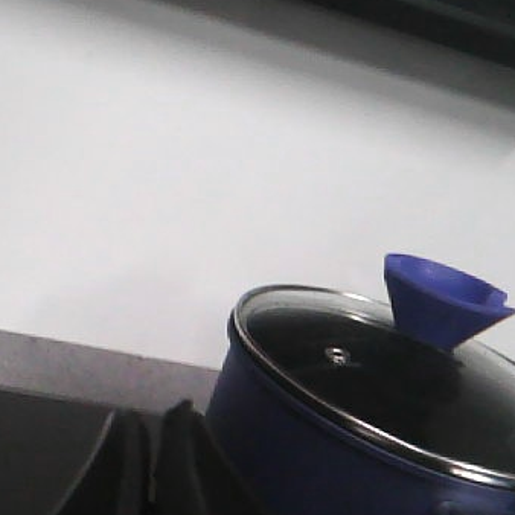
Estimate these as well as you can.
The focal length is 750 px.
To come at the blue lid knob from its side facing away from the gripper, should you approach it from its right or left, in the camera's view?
right
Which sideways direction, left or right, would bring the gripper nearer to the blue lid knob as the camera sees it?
right
